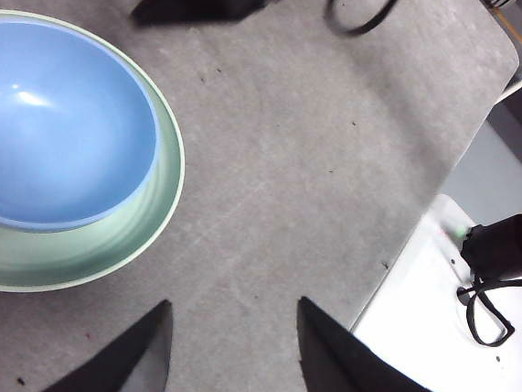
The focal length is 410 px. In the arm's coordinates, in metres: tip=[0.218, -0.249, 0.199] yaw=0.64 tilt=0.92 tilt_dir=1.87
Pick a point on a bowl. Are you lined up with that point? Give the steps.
Bowl: at (37, 129)
Going straight down, the gripper lands at: (125, 379)
Offset right in the picture ≈ -0.084 m
Offset up in the picture ≈ 0.156 m
Picture right, in the arm's axes = (cos(yaw), sin(yaw)) = (cos(0.64), sin(0.64)) = (0.802, 0.597)
Picture up, in the arm's axes = (-sin(yaw), cos(yaw)) = (-0.597, 0.802)
Move = offset right × picture right + offset up × picture up = -0.084 × (0.802, 0.597) + 0.156 × (-0.597, 0.802) = (-0.161, 0.075) m
Goal = tip + move = (0.218, -0.249) + (-0.161, 0.075) = (0.057, -0.174) m
Distance to move = √((-0.161)² + 0.075²) = 0.178 m
Lined up (within 0.02 m)? 0.178 ≥ 0.02, so no
